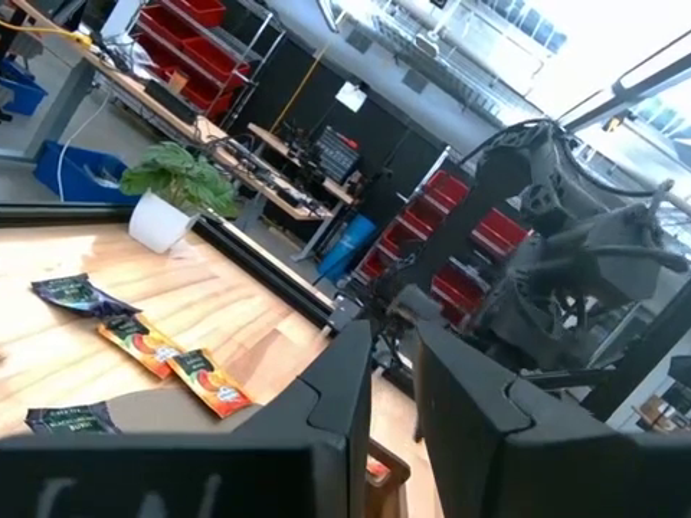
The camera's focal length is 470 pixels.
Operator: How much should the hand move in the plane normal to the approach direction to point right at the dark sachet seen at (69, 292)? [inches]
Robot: left: 10.5 inches; down: 4.4 inches
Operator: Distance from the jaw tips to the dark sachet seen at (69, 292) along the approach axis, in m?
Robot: 0.288 metres
